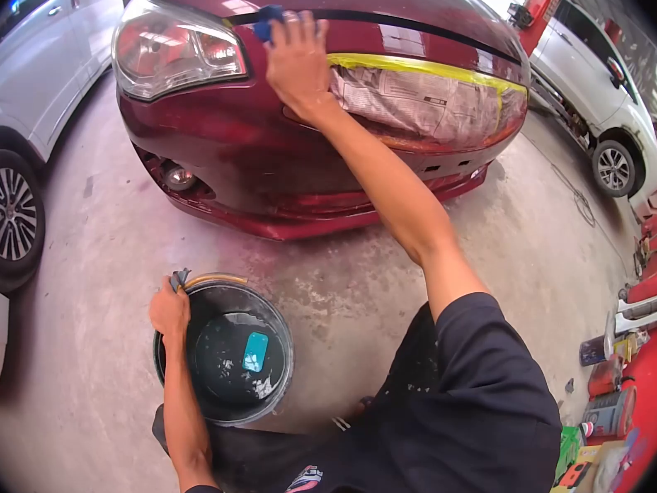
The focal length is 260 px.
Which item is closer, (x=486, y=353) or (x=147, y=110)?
(x=486, y=353)

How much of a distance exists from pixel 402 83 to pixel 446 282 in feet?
1.183

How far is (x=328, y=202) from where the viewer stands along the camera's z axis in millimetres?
663

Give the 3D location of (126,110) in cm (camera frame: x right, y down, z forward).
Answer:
(-45.3, -31.3, 38.2)

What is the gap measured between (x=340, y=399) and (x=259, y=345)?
0.309 metres

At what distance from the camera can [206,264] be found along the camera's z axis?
2.827ft

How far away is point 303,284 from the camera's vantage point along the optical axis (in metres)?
0.879

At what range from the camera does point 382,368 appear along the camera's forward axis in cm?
77.3

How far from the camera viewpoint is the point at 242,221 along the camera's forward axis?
2.265 feet

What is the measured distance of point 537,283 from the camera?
3.599 ft

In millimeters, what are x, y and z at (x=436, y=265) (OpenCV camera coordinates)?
(121, 21, 267)

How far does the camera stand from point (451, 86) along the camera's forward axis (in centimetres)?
39.3

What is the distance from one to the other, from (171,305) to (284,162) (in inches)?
18.25

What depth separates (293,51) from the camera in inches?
11.17

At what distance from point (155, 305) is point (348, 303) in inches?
24.35

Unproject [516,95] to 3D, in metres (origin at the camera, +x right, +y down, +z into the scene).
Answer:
(0.553, -0.443, 0.495)

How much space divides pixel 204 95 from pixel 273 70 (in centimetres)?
14.1

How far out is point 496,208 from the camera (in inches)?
49.82

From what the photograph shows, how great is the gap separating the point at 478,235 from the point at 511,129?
2.022 ft
